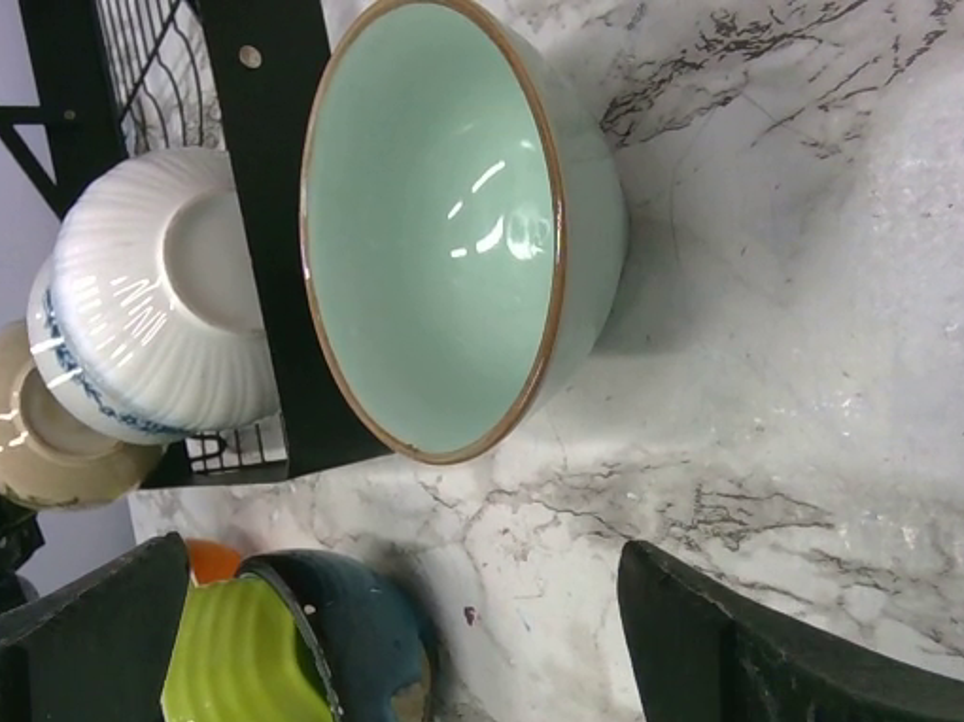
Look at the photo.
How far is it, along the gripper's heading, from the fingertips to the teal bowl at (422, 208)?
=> Around 5.3 in
